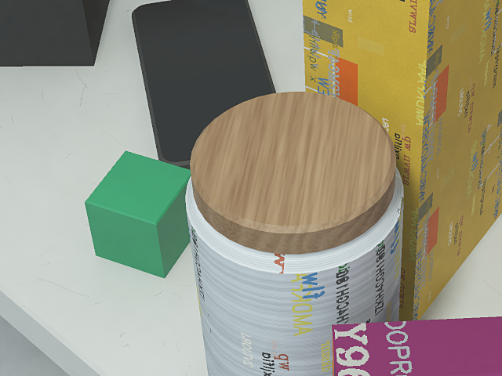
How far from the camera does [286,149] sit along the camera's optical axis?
1.583 ft

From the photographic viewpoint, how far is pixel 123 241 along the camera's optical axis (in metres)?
0.612

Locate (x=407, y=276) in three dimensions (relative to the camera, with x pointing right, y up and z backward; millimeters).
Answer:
(70, -40, -564)

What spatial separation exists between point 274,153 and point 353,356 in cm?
8.3

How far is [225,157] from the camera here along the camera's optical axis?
0.481 meters

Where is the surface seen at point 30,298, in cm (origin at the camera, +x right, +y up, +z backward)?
(-10.8, -5.4, -61.4)

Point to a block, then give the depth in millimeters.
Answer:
(140,214), 595 millimeters

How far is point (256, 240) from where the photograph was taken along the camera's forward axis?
1.508 feet

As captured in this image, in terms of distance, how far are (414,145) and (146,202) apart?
5.93 inches

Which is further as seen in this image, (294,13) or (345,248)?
(294,13)

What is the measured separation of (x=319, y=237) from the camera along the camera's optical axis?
45.6 centimetres

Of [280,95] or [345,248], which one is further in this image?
[280,95]

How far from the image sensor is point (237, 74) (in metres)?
0.715

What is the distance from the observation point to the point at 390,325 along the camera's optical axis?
1.537 ft

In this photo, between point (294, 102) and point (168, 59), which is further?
point (168, 59)

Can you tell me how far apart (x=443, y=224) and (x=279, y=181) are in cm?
12.4

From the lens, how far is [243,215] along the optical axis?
45.8 centimetres

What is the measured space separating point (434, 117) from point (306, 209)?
7.9 centimetres
